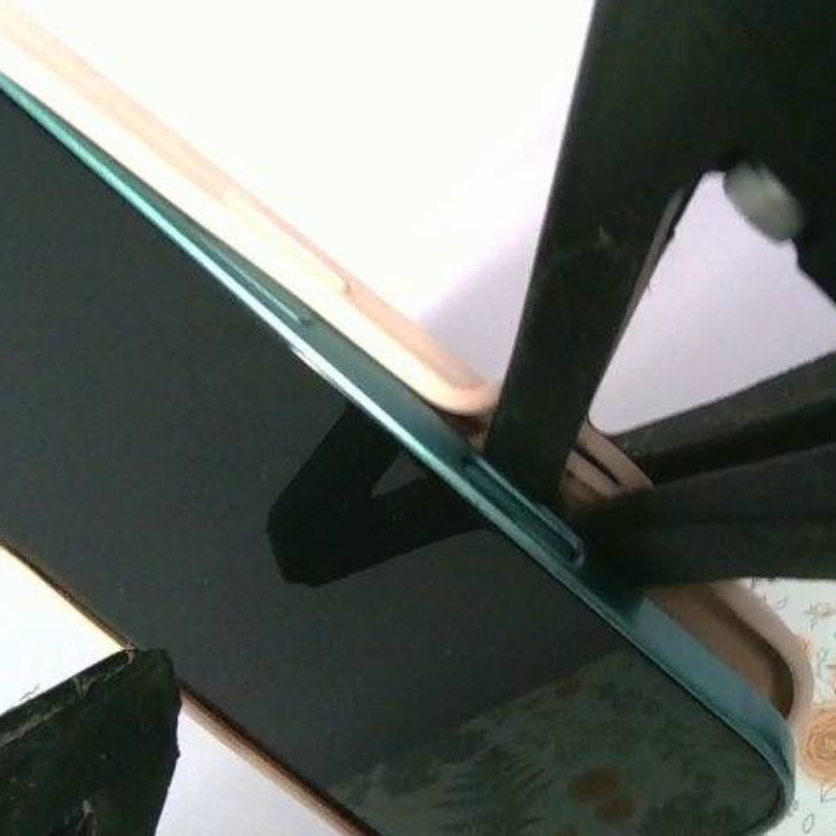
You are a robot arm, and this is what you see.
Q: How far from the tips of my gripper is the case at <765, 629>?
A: 1.3 in
